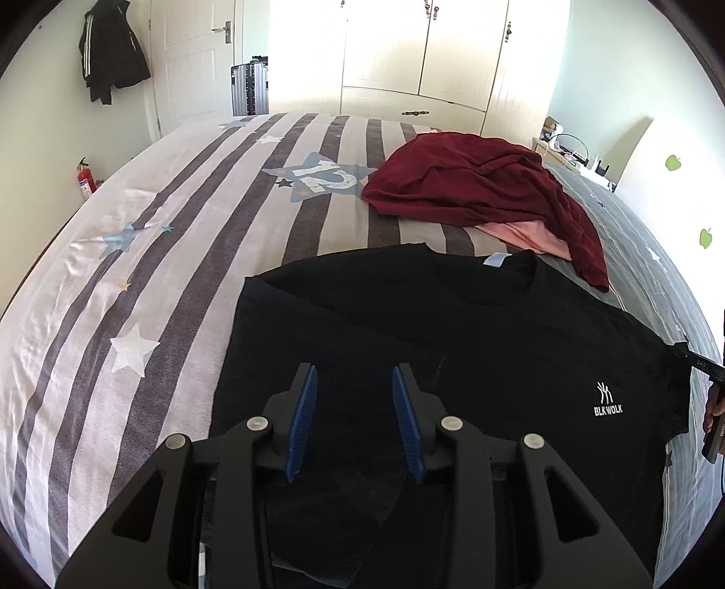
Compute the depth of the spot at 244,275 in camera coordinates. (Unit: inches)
11.9 inches.

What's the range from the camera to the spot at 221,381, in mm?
206 millimetres.

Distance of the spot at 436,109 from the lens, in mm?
1212 millimetres.

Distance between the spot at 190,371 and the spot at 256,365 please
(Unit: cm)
7.3 centimetres.

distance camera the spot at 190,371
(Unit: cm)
21.9 centimetres.

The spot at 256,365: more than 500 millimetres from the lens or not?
No.

